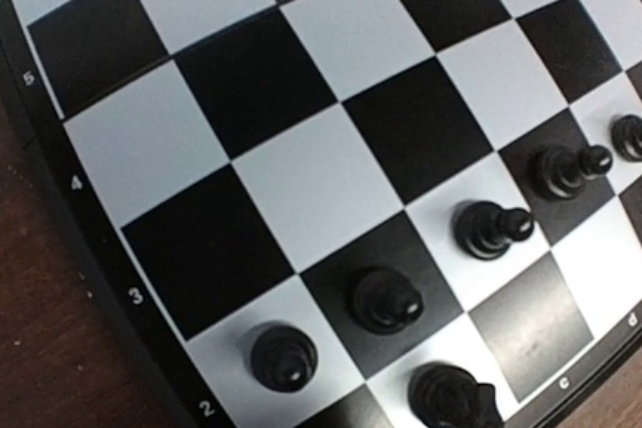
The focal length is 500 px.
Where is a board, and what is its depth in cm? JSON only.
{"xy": [266, 67], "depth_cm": 12.1}
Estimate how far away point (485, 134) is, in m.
0.13
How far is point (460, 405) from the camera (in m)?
0.10
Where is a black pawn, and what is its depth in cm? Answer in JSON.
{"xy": [485, 227], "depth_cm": 12.1}
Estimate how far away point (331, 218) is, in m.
0.12
